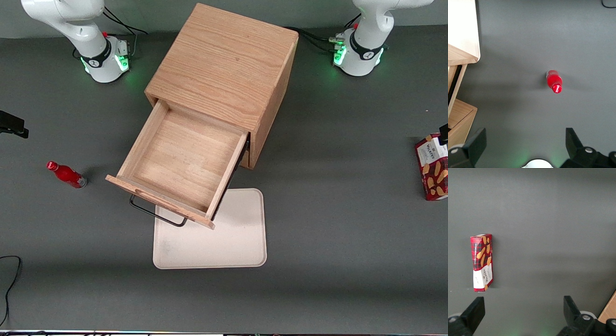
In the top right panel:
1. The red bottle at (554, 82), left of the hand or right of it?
Right.
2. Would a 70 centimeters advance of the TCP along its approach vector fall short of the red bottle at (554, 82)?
No.
